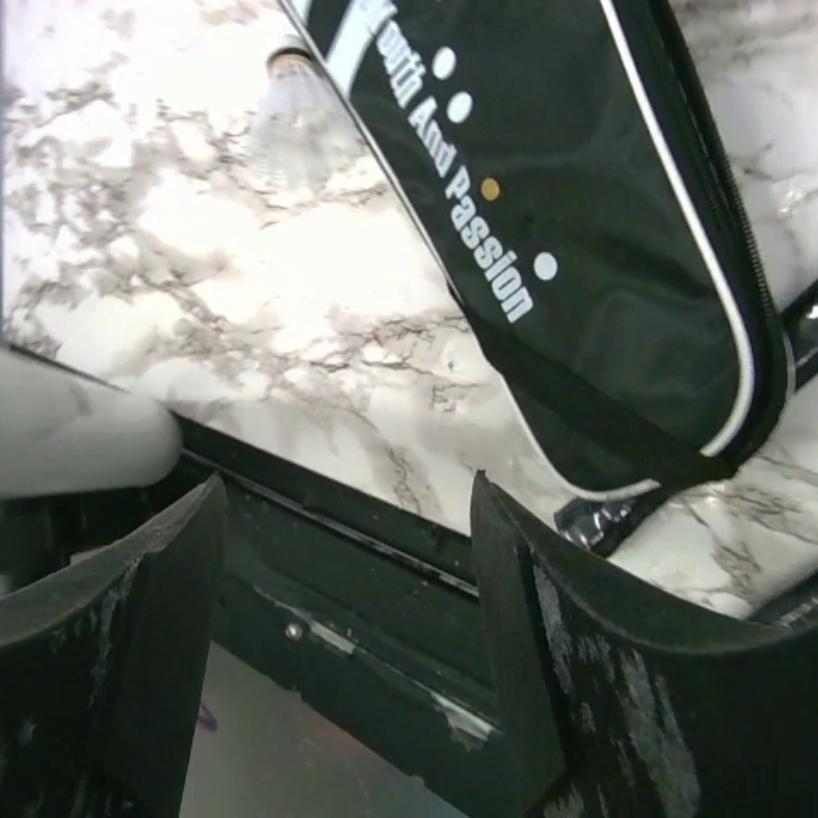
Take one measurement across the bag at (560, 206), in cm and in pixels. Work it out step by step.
Actual span: about 12.0 cm
Endpoints: (447, 272), (710, 121)
Span in the image = sqrt((710 - 447)^2 + (272 - 121)^2) = 303 px
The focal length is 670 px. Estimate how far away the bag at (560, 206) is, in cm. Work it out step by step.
Depth = focal length * actual span / span in the image = 670 * 12.0 / 303 = 26.5 cm
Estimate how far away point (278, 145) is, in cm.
40.7
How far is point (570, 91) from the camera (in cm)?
23.6
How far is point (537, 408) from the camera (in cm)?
27.9
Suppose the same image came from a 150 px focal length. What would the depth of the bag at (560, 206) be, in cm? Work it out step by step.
Depth = focal length * actual span / span in the image = 150 * 12.0 / 303 = 5.9 cm
